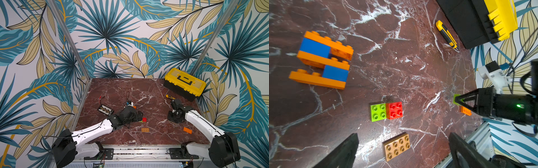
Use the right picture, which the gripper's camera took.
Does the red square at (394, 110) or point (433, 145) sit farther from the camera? point (433, 145)
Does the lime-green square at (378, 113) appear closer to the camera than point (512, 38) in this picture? yes
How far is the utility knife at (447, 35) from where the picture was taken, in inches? 15.3 inches
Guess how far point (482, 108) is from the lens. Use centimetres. 23.6 centimetres
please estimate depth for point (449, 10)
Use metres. 0.403 metres
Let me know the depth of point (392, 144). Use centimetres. 21.1 centimetres
